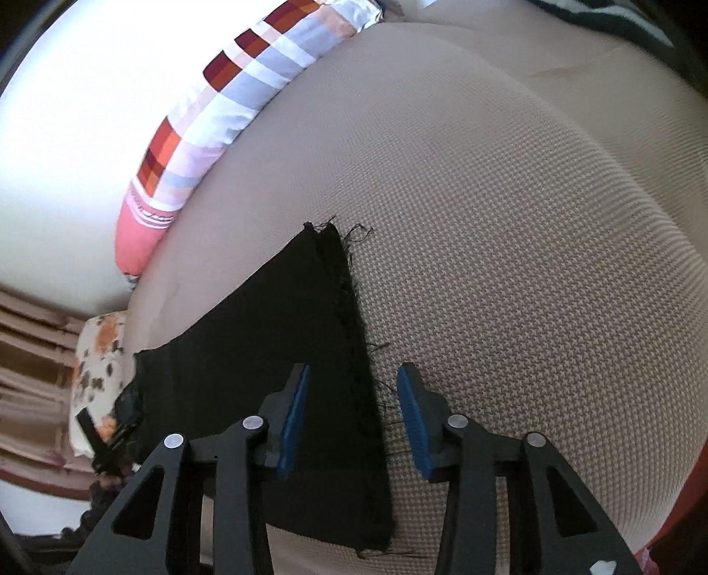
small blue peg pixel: not in this picture
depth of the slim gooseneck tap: not in frame
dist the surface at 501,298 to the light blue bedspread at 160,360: no light blue bedspread in view
